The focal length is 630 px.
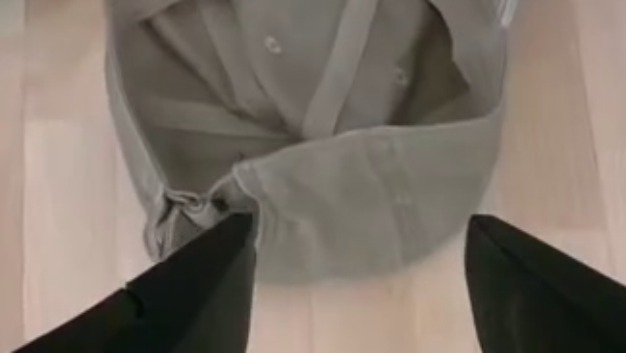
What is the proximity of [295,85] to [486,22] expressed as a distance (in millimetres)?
94

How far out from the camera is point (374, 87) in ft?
0.992

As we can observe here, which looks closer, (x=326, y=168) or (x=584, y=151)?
(x=326, y=168)

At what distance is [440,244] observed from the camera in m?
0.297

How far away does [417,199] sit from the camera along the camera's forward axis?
0.271 metres

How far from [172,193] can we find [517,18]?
0.632ft

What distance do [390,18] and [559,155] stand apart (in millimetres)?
106

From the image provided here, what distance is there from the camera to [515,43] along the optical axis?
31.2 centimetres

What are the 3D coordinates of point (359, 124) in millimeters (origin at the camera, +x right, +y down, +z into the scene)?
(22, -25, 300)

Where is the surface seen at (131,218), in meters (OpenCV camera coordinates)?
(-0.089, 0.021, 0.307)

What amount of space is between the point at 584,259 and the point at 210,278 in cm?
26.0

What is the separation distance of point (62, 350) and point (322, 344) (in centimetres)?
24.3

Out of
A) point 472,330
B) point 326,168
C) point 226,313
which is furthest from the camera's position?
point 472,330

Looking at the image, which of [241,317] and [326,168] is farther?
[326,168]

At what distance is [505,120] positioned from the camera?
30.8 centimetres

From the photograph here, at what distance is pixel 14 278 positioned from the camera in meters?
0.305

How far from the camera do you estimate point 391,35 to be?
1.004 feet

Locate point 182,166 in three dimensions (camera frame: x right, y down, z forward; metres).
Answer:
(-0.061, -0.005, 0.289)

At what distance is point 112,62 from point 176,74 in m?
0.046

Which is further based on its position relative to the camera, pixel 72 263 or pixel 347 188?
pixel 72 263

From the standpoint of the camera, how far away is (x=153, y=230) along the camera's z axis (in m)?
0.262

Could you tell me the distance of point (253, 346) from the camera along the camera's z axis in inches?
11.73

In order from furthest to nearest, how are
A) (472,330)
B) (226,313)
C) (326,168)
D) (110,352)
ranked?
1. (472,330)
2. (326,168)
3. (226,313)
4. (110,352)
